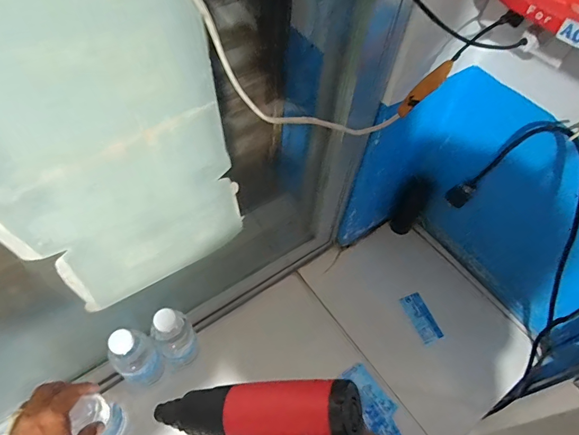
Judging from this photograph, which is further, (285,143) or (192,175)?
(285,143)

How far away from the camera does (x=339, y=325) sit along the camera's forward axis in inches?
30.43

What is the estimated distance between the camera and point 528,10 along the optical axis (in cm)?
41.5

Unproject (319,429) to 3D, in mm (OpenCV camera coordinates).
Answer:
(31, 221, 419)

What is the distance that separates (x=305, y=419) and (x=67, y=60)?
0.40m

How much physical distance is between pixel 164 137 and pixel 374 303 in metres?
0.57

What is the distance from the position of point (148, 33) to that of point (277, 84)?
0.52 metres

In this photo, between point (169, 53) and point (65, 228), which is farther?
point (65, 228)

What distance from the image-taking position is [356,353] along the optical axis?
2.440ft

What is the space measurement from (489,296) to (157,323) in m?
0.65

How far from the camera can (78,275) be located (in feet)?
1.53

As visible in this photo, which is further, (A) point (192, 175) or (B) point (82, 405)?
(B) point (82, 405)

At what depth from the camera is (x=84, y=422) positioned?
19.74 inches

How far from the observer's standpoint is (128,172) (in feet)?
1.29

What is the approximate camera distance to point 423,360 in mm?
752

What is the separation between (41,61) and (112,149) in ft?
0.33

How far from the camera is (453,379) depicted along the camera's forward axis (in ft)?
2.39

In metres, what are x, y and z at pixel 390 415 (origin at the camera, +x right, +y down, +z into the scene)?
(0.172, 0.337, 0.683)

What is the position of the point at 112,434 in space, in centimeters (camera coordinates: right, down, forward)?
(-24.9, 30.5, 56.4)

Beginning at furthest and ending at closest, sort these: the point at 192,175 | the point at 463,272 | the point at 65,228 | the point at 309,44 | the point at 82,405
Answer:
the point at 463,272 → the point at 309,44 → the point at 82,405 → the point at 192,175 → the point at 65,228

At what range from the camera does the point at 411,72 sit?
0.55 metres

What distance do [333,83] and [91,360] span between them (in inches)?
21.82

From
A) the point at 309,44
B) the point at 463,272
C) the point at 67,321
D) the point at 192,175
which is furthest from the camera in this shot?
the point at 463,272
